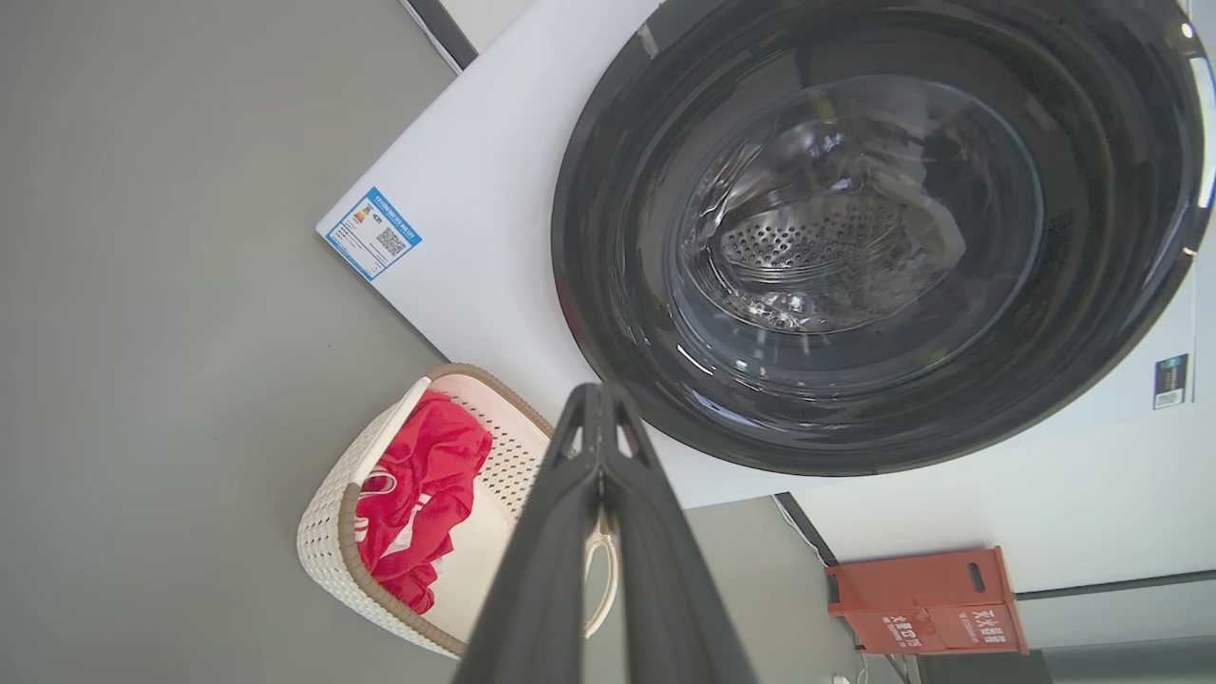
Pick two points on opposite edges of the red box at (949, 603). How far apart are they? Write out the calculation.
Real span ~ 45.1 cm
Edges: (831, 613), (1014, 599)
Apparent span = sqrt((1014 - 831)**2 + (613 - 599)**2) = 184 px
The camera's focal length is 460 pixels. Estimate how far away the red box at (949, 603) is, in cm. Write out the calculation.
Distance from the camera = focal length * real span / apparent span = 460 * 45.1 / 184 = 112.8 cm
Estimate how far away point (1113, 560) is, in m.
1.075
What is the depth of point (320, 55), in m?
0.649
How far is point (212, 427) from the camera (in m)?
0.412
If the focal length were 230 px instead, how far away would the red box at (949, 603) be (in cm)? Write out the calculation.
Distance from the camera = focal length * real span / apparent span = 230 * 45.1 / 184 = 56.4 cm
